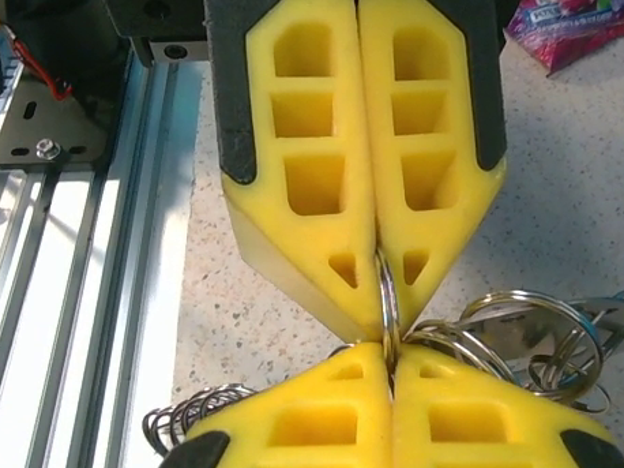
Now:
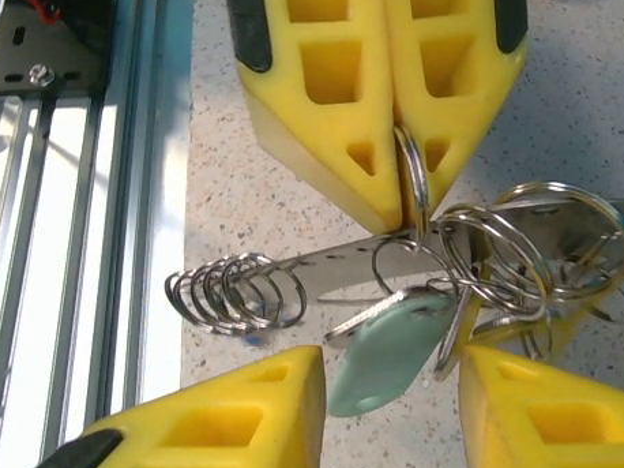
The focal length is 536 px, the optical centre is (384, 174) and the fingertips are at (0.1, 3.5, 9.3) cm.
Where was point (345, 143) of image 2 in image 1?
[327, 255]
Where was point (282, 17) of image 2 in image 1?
[268, 132]
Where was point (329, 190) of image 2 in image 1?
[310, 302]
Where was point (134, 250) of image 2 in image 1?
[125, 328]
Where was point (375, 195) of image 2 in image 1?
[356, 308]
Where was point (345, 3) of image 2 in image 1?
[330, 120]
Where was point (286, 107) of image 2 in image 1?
[269, 218]
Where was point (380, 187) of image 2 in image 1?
[362, 300]
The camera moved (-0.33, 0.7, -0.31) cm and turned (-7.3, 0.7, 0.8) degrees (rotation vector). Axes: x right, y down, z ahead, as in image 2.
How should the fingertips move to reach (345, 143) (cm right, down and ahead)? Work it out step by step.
Match in image 1: (327, 255)
Lens distortion: small
With the camera's turn undone = (327, 255) rotated by (7.3, -0.7, -0.8) degrees = (322, 187)
Disparity in y = 187 - 143 = 44 px
Pixels from centre = 187 - 174 = 13 px
Depth = (focal length × move down - pixels from centre × move ahead) / disparity = (536 × 0.7 - 13 × (-0.31)) / 44 = (375.2 - (-4.03)) / 44 = 379.23 / 44 = 8.6 cm
Right of the camera = (x - centre x) × depth / focal length = (345 - 384) × 8.6 / 536 = -0.6 cm
Down from the camera = (y - centre y) × depth / focal length = (143 - 174) × 8.6 / 536 = -0.5 cm
From the fingertips = (right, down, depth) - fingertips = (-0.6, -0.5, 8.6) - (0.1, 3.5, 9.3) = (-0.7, -4.0, -0.7) cm
Between the fingers? no
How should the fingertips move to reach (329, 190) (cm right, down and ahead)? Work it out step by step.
Match in image 1: (310, 302)
Lens distortion: small
With the camera's turn undone = (310, 302) rotated by (7.3, -0.7, -0.8) degrees = (306, 233)
Disparity in y = 233 - 190 = 43 px
Pixels from centre = 233 - 174 = 59 px
Depth = (focal length × move down - pixels from centre × move ahead) / disparity = (536 × 0.7 - 59 × (-0.31)) / 43 = (375.2 - (-18.29)) / 43 = 393.49 / 43 = 9.2 cm
Right of the camera = (x - centre x) × depth / focal length = (329 - 384) × 9.2 / 536 = -0.9 cm
Down from the camera = (y - centre y) × depth / focal length = (190 - 174) × 9.2 / 536 = 0.3 cm
From the fingertips = (right, down, depth) - fingertips = (-0.9, 0.3, 9.2) - (0.1, 3.5, 9.3) = (-1.0, -3.2, -0.1) cm
Between the fingers? no
